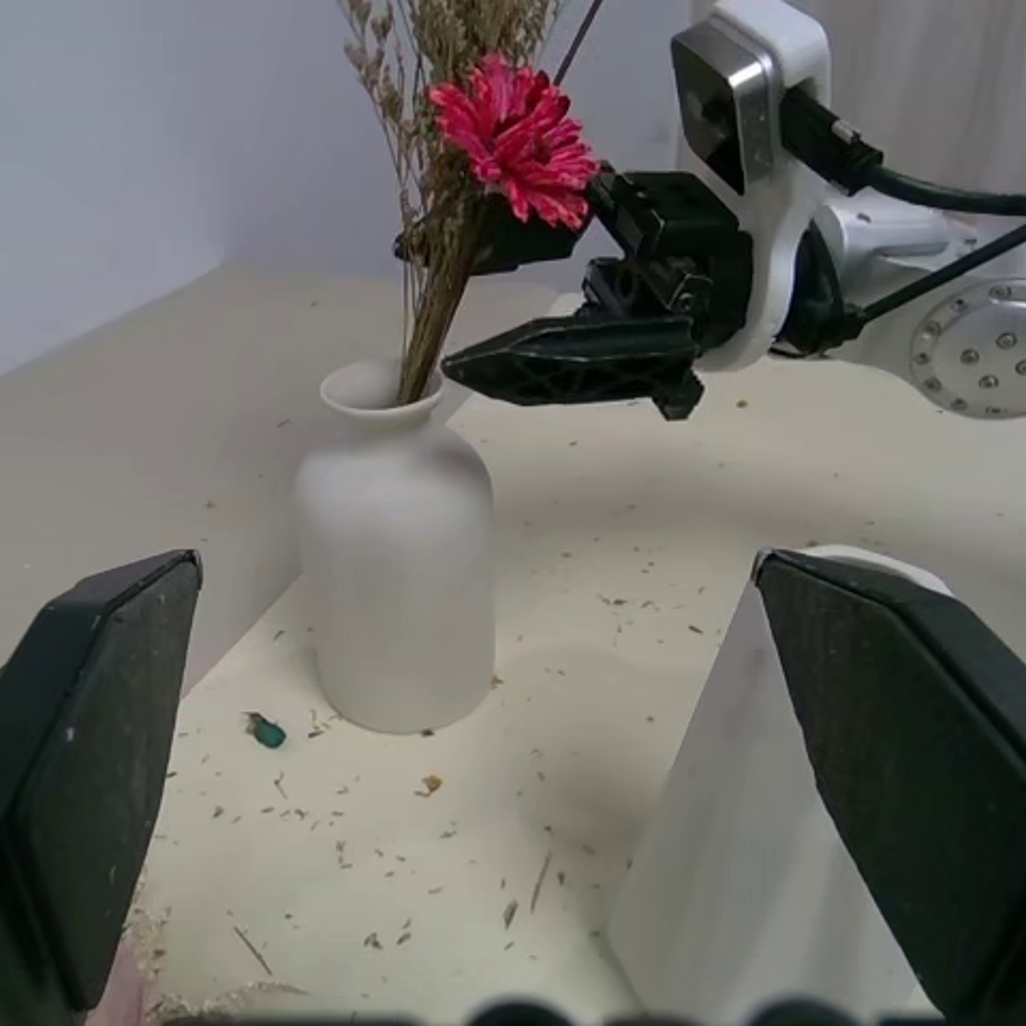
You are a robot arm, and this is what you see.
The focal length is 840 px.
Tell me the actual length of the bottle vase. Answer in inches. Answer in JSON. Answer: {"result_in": 5.9}
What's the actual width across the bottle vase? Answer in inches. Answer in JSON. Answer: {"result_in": 2.9}
